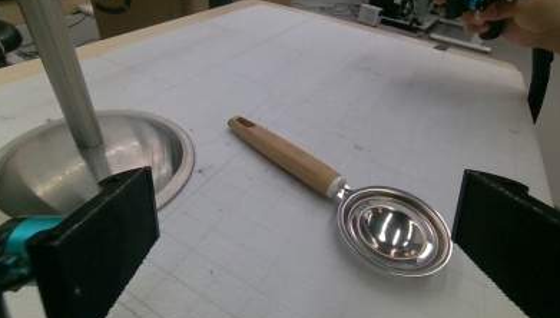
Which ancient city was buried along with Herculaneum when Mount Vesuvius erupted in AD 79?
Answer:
Pompeii was buried along with Herculaneum in that eruption.
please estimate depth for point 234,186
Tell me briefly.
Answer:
The camera sees point 234,186 at a depth of 9.3 in.
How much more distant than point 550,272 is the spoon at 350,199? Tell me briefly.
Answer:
The additional distance from the camera to the spoon at 350,199, beyond point 550,272, is 6.3 in.
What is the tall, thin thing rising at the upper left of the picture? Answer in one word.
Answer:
Pole
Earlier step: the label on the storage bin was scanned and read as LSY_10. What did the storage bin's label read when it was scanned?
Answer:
The storage bin's label read LSY_10.
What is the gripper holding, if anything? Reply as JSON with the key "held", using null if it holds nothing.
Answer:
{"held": null}
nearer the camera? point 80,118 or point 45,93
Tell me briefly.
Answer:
For point 80,118 versus point 45,93, closer to the camera is point 80,118.
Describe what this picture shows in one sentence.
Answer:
A metal utensil with a wooden handle lies on a white work surface between two black gripper fingers, with a metal pole on a round base to the left and part of a person's hand at the upper right.
